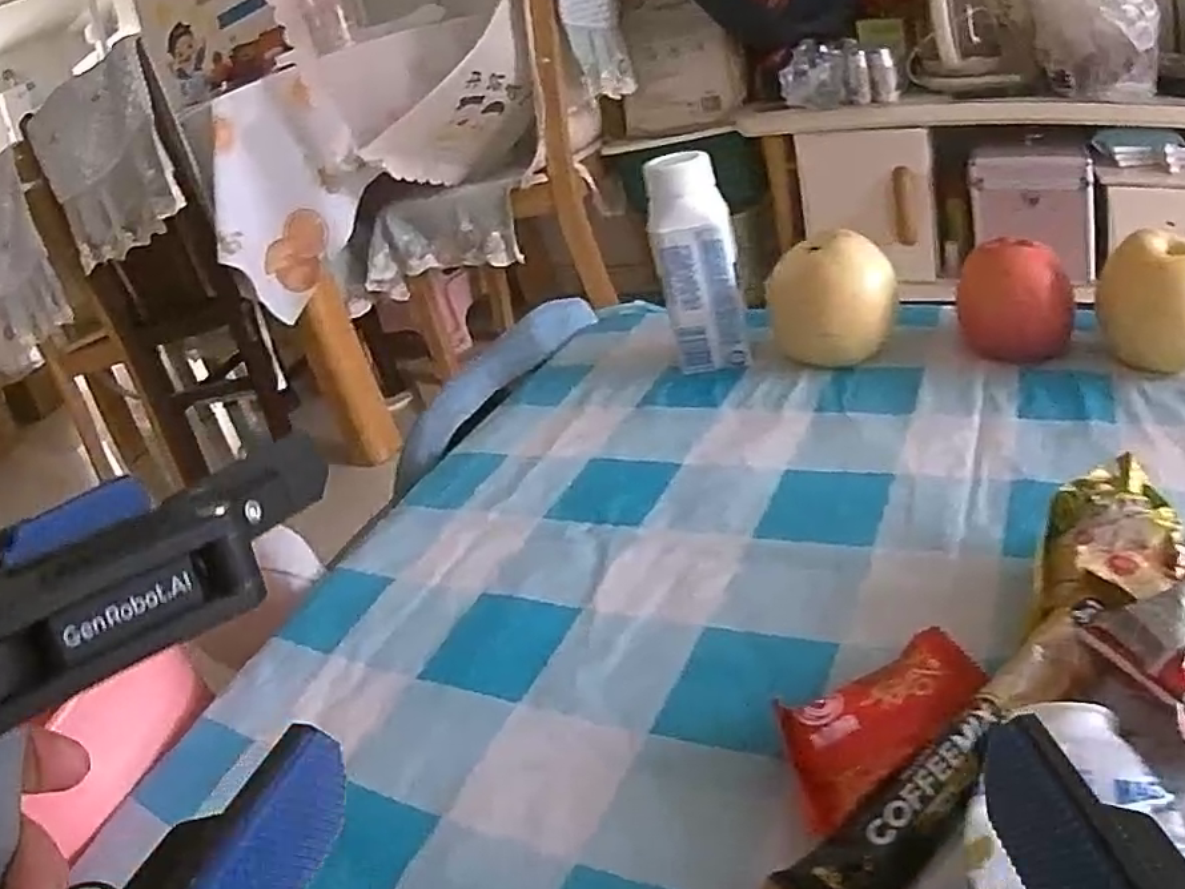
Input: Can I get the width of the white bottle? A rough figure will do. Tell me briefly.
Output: Roughly 5cm.
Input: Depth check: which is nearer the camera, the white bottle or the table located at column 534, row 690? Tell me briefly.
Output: I'd say the table.
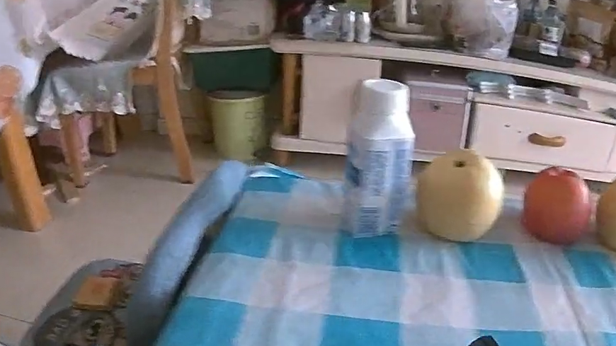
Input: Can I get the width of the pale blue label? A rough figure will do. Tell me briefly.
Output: Roughly 6cm.
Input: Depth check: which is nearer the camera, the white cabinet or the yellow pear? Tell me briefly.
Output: I'd say the yellow pear.
